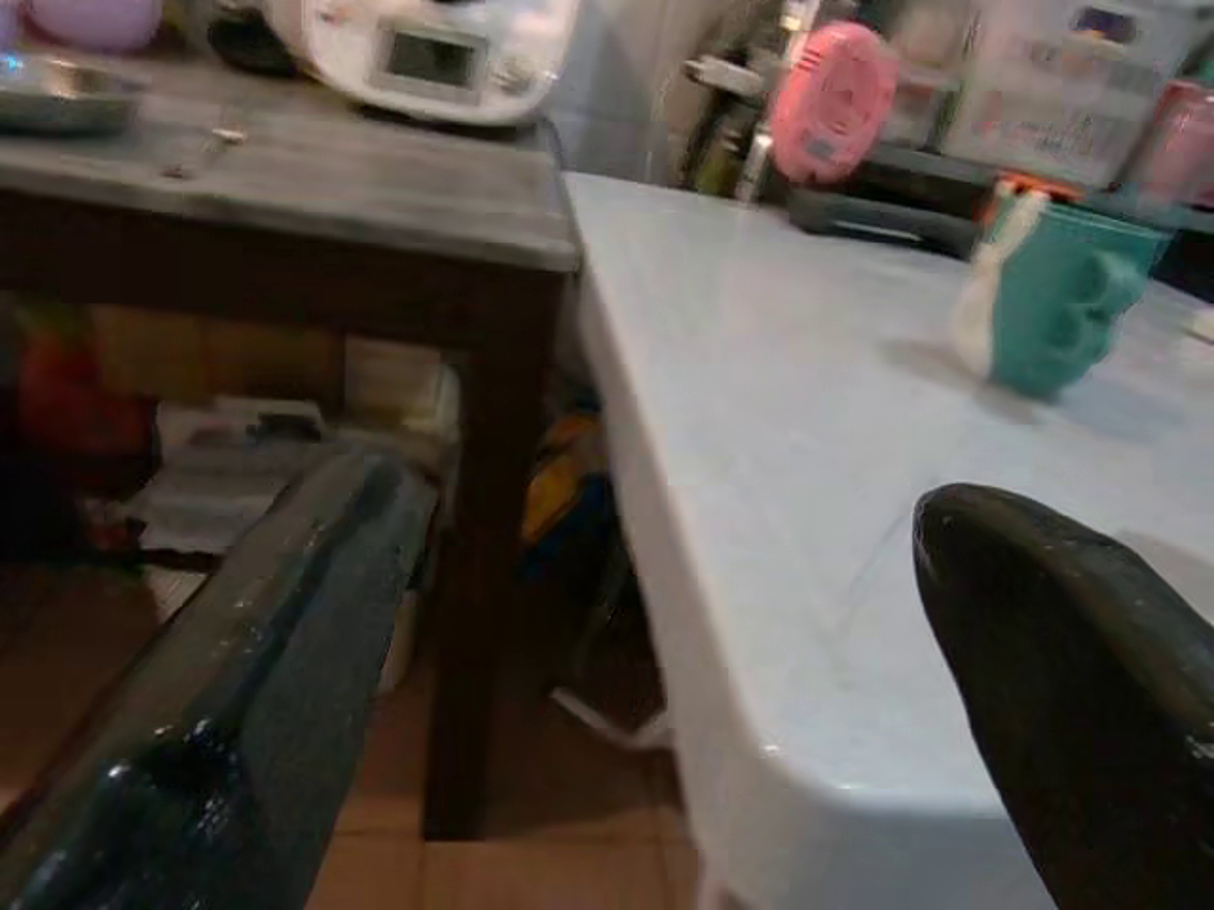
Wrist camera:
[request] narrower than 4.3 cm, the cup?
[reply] no
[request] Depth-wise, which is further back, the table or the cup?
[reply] cup
